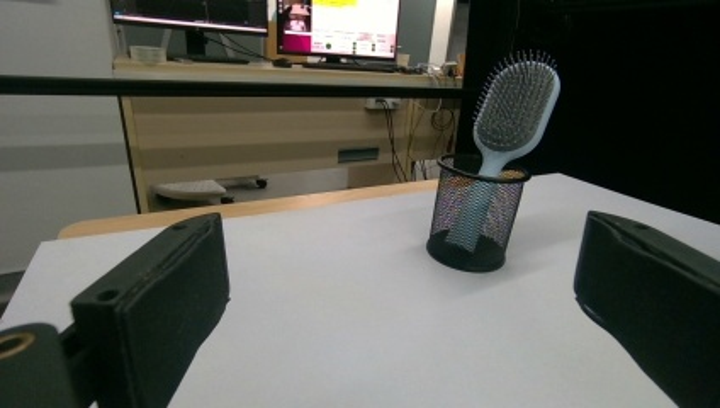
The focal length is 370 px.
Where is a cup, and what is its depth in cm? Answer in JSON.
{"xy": [476, 199], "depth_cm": 33.9}
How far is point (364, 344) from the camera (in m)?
0.26
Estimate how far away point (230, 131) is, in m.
1.39
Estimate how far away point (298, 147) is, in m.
1.54
